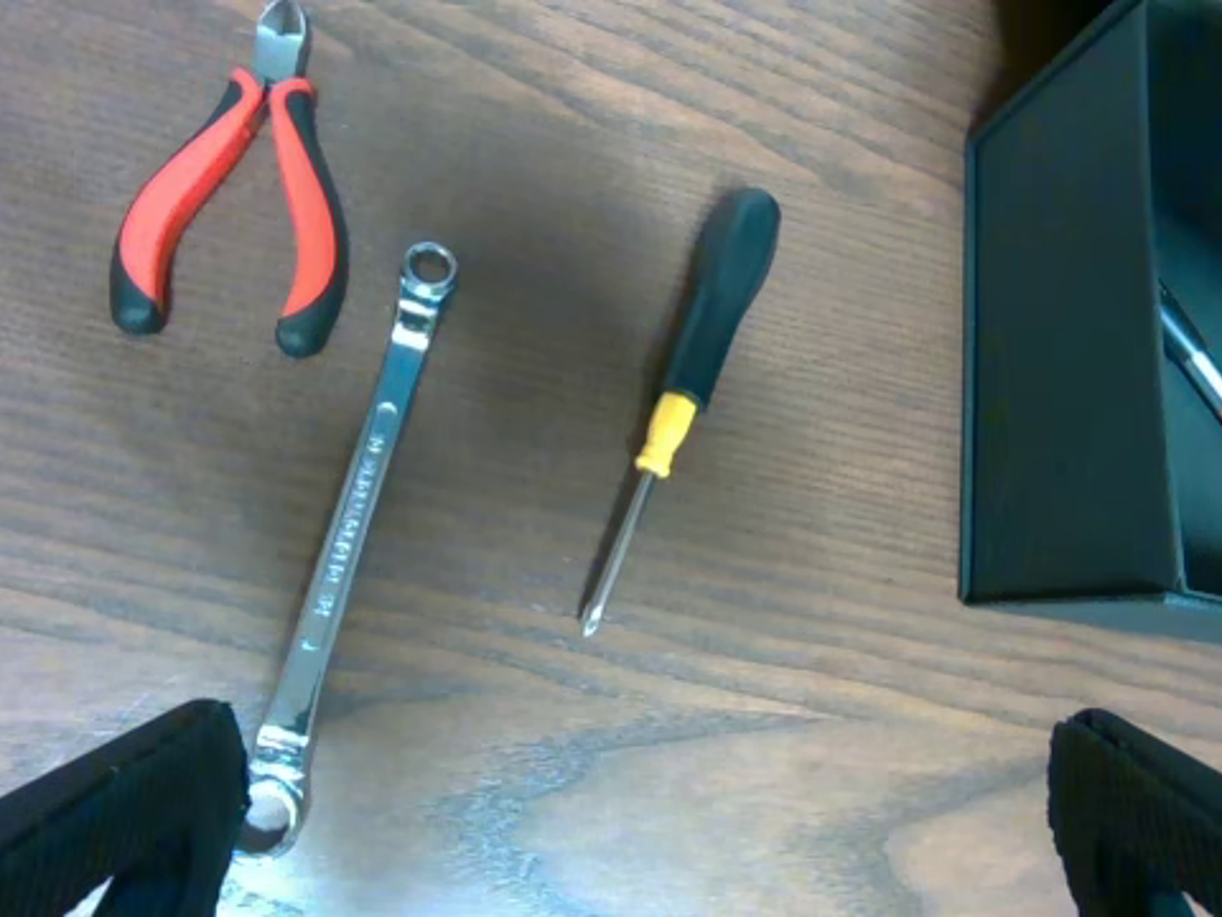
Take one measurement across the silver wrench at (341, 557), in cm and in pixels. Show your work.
Actual size ≈ 16.7 cm
Opposite edges: (258, 854), (431, 241)
Size in pixels = √((431 − 258)² + (854 − 241)²) = 637 px
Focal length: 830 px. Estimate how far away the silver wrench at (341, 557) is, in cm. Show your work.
Depth = focal length × actual size ÷ size in pixels = 830 × 16.7 ÷ 637 = 21.8 cm
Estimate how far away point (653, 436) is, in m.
0.242
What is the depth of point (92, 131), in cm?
22.7
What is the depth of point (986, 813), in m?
0.259
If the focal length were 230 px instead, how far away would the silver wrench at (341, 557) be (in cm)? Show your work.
Depth = focal length × actual size ÷ size in pixels = 230 × 16.7 ÷ 637 = 6.0 cm
